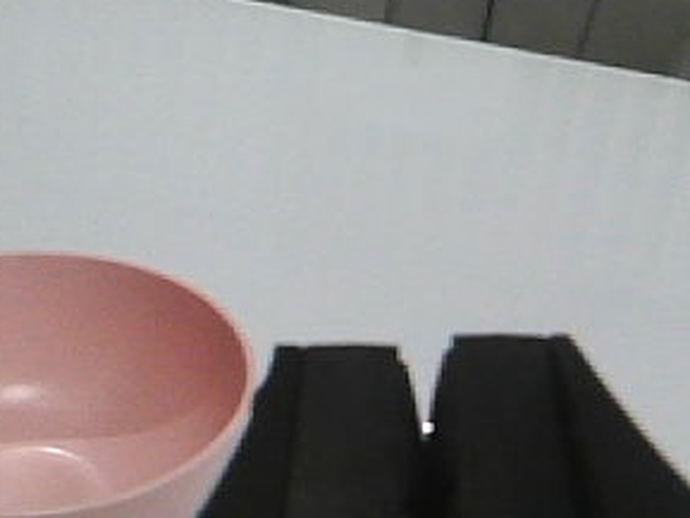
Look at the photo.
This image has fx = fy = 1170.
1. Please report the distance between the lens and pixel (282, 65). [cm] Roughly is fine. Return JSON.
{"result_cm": 80}
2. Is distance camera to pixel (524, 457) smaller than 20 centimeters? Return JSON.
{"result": true}
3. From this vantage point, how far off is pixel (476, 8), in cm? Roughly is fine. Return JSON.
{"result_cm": 133}
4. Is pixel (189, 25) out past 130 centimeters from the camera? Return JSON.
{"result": false}
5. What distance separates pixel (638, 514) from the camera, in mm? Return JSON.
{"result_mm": 87}
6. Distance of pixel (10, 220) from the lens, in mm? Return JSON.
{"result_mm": 567}
